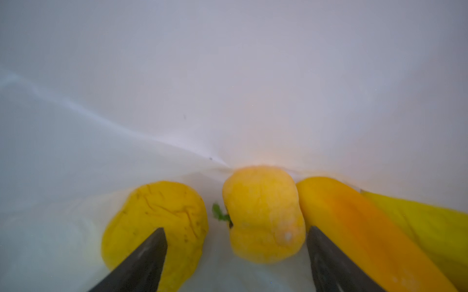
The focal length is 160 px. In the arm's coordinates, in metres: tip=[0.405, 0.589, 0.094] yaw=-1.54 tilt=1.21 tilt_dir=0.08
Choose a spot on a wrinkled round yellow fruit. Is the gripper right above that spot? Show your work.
Wrinkled round yellow fruit: pixel (267, 232)
Going straight down, the gripper lands at: (243, 259)
Gap right in the picture ≈ 0.020 m
Gap up in the picture ≈ 0.008 m
Picture right, in the arm's axes = (cos(yaw), sin(yaw)) = (cos(-1.54), sin(-1.54)) = (0.031, -1.000)
Picture up, in the arm's axes = (-sin(yaw), cos(yaw)) = (1.000, 0.031)
Move = gap right · picture right + gap up · picture up = 0.020 · (0.031, -1.000) + 0.008 · (1.000, 0.031) = (0.009, -0.020) m
Goal = tip + move = (0.405, 0.589) + (0.009, -0.020) = (0.414, 0.569) m
Length of the move = √(0.009² + (-0.020)²) = 0.022 m
Lined up (within 0.02 m)? 0.022 ≥ 0.02, so no
